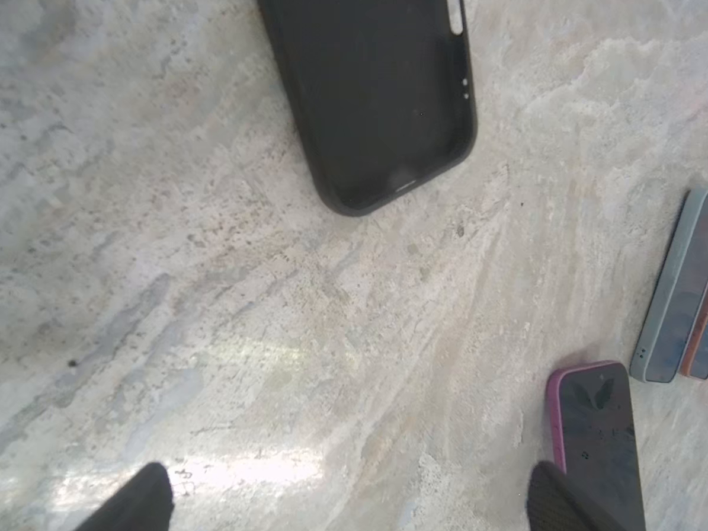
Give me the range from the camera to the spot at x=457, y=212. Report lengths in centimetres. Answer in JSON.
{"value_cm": 18.0}
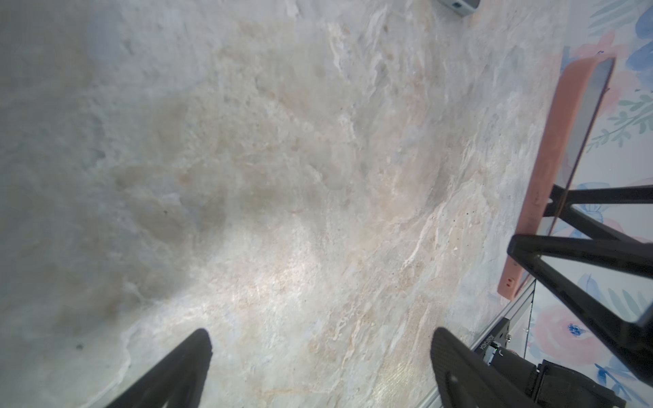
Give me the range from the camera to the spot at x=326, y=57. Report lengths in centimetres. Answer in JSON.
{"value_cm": 14.4}
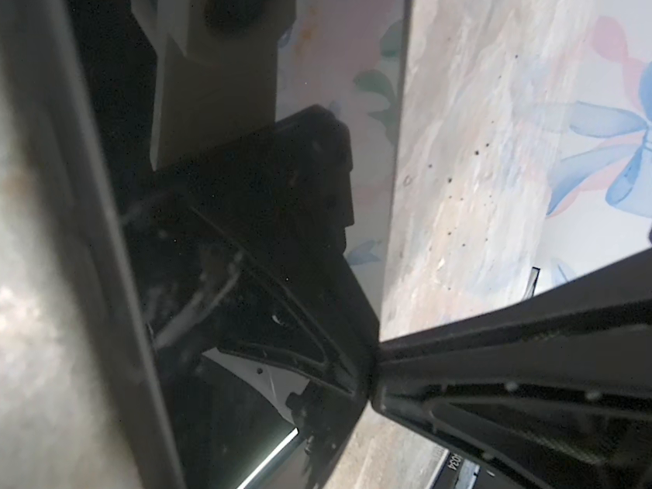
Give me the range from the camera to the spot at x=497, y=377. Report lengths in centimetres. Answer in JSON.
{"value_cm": 12.8}
